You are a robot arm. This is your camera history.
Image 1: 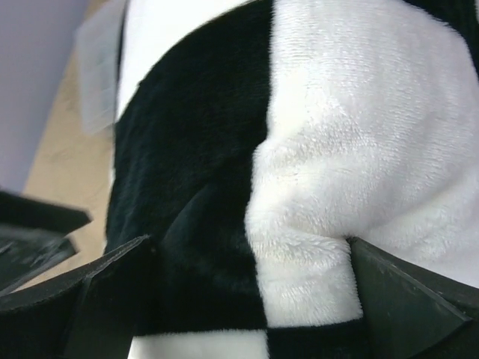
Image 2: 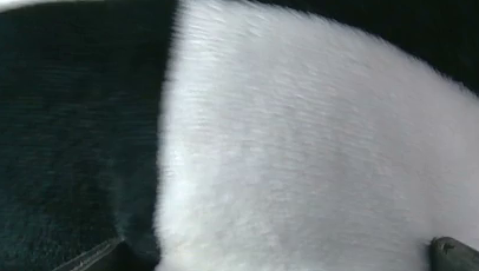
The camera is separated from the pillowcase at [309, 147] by 0.118 meters.
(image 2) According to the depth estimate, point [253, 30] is 0.123 meters from the camera.
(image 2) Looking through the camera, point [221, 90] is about 0.120 meters away.
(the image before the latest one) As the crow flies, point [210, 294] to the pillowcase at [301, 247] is 0.039 meters.
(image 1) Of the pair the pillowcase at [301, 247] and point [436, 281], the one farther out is the pillowcase at [301, 247].
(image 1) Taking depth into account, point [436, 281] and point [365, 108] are 0.069 meters apart.
